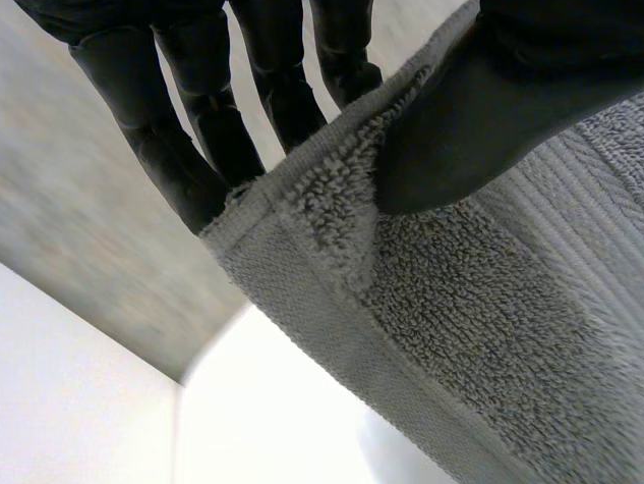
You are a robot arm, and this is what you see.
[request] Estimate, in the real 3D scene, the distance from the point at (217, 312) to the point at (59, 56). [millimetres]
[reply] around 428 mm
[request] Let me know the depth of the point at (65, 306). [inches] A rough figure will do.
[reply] around 23 in
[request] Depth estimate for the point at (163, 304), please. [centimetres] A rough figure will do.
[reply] around 64 cm
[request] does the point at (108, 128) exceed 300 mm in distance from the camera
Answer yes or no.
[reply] yes
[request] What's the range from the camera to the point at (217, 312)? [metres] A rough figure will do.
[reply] around 0.67 m
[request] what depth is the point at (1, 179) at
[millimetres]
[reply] around 541 mm
